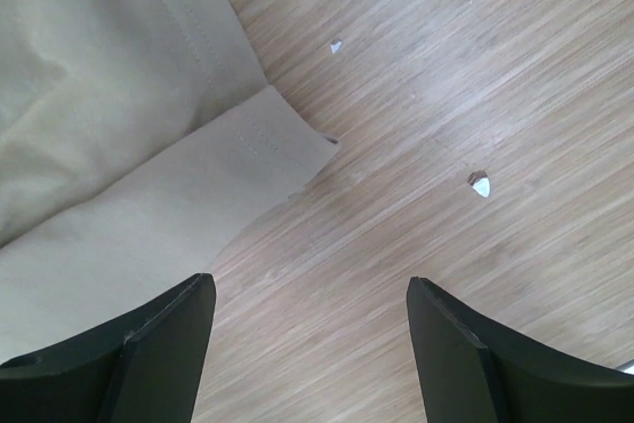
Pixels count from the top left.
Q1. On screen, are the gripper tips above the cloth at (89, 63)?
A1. No

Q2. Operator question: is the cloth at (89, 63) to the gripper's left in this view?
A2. Yes

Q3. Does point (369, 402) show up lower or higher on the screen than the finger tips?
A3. Lower

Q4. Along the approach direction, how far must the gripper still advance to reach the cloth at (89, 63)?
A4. 84 mm

